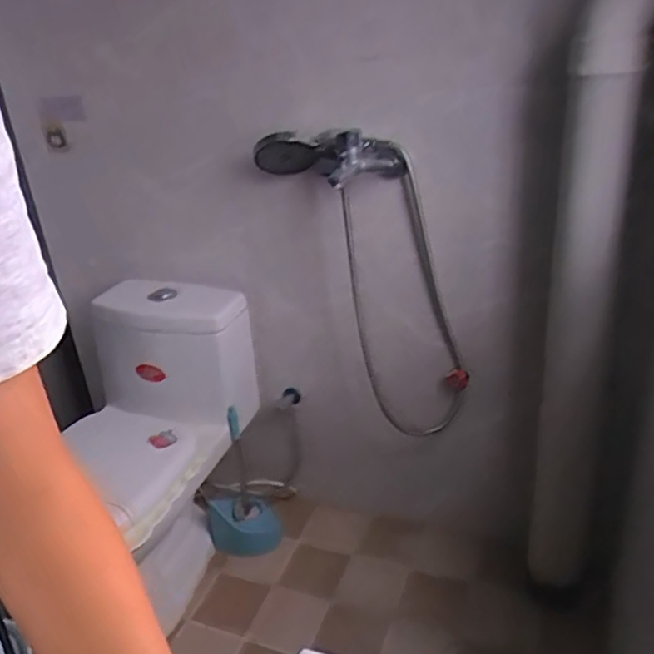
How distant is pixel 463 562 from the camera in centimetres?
158.7

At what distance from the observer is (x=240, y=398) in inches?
67.06

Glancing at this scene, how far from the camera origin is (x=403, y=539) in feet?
5.324

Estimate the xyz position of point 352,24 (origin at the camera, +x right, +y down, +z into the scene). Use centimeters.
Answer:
(4.8, -56.7, 116.2)

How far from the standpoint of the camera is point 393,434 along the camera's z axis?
1.475 meters

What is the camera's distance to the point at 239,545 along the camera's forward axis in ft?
5.322

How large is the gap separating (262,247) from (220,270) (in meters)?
0.137

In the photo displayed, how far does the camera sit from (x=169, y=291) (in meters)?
1.556

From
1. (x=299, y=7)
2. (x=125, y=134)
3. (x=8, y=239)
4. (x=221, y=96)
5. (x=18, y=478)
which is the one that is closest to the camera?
(x=8, y=239)

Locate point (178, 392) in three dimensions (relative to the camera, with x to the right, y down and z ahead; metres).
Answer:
(-0.363, 0.160, 1.518)

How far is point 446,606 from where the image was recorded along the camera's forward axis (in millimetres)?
1539

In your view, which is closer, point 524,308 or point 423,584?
point 524,308

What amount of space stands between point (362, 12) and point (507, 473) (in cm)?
113.5

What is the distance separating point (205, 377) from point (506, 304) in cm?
72.7

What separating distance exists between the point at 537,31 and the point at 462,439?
41.90 inches

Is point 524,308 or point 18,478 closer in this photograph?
point 18,478

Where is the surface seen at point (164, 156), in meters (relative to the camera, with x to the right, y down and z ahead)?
(-0.417, -0.437, 1.591)

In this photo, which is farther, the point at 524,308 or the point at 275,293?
the point at 275,293

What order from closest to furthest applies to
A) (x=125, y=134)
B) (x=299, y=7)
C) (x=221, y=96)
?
(x=299, y=7) < (x=221, y=96) < (x=125, y=134)

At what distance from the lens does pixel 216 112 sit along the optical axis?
1.495 metres

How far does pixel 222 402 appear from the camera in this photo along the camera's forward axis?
1.497m

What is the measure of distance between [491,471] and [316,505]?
0.497 m

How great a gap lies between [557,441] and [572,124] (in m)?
0.752
